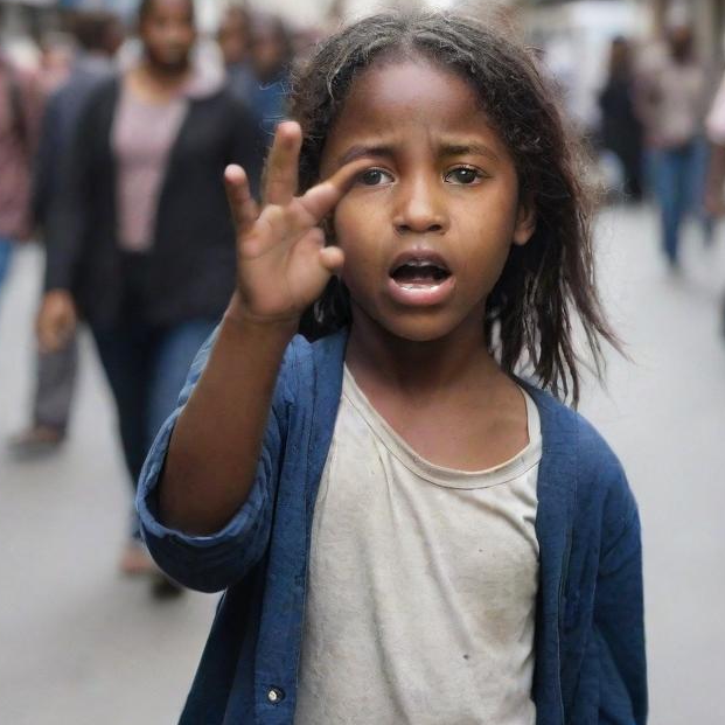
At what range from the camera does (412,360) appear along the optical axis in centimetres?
237

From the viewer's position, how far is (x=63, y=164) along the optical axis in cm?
634

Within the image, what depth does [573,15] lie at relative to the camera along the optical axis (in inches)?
1491

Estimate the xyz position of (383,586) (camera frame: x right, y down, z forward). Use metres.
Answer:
(0.02, 0.25, 2.23)

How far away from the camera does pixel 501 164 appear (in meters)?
2.33

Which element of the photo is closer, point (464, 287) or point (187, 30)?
point (464, 287)

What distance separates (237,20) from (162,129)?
9810 mm

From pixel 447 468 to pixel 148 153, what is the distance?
4158 mm

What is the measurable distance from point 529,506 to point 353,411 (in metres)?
0.23

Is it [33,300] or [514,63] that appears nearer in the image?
[514,63]

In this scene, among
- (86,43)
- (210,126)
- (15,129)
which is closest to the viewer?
(210,126)

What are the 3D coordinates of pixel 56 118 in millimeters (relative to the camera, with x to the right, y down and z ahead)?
(-1209, -964, 7873)

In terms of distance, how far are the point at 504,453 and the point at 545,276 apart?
1.14 ft

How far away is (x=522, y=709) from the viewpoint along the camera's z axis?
2332mm

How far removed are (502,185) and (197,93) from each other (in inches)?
163

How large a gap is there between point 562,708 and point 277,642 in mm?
362

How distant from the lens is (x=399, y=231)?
85.9 inches

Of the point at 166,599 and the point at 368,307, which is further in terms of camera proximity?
the point at 166,599

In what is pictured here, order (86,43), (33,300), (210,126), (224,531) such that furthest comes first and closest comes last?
(33,300)
(86,43)
(210,126)
(224,531)

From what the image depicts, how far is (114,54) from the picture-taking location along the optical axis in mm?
12953

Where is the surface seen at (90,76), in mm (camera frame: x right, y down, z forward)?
(-1132, -1190, 8290)

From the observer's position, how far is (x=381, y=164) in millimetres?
2234

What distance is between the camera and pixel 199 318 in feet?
20.4
